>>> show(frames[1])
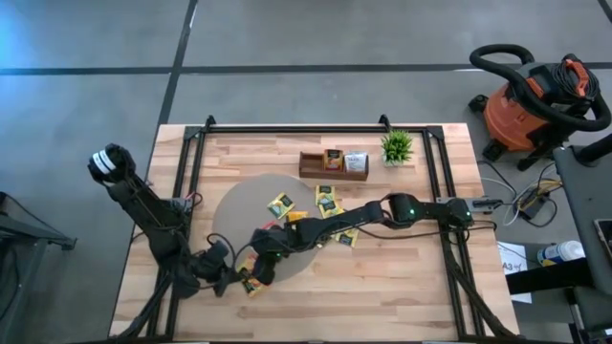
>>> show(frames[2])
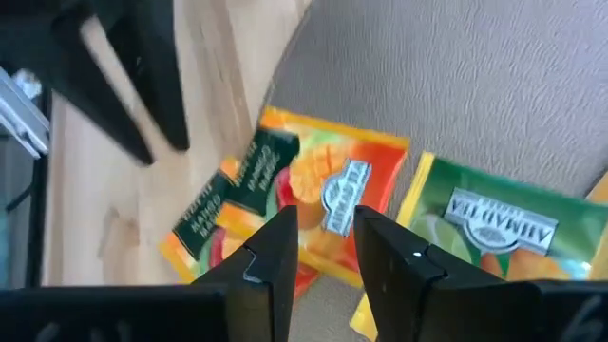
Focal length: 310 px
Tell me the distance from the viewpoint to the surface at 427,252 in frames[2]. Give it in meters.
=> 0.07 metres
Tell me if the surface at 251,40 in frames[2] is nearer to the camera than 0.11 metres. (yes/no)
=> No
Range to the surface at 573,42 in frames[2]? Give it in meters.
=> 0.11 metres
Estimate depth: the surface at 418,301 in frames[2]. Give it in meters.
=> 0.06 metres
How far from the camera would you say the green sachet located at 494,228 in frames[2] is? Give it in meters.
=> 0.10 metres
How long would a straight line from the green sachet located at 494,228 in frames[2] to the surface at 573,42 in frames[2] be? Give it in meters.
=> 0.08 metres
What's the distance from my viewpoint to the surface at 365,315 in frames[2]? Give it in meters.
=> 0.12 metres
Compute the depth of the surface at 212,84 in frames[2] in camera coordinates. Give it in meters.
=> 0.19 metres
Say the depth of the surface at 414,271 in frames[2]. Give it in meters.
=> 0.06 metres
